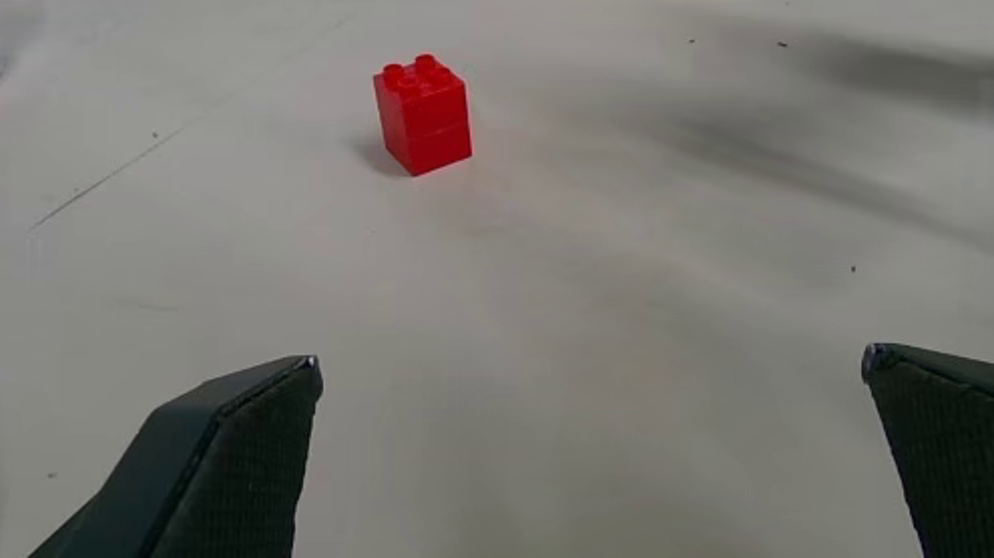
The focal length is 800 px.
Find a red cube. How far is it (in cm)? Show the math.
Position in the image: (424, 95)
Edges: (414, 60), (434, 167)
Span in pixels = sqrt((434 - 414)**2 + (167 - 60)**2) = 109 px
Actual span ~ 4.6 cm
Depth = focal length * actual span / span in pixels = 800 * 4.6 / 109 = 33.8 cm
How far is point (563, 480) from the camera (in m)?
0.225
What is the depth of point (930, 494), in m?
0.087
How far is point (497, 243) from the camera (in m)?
0.311
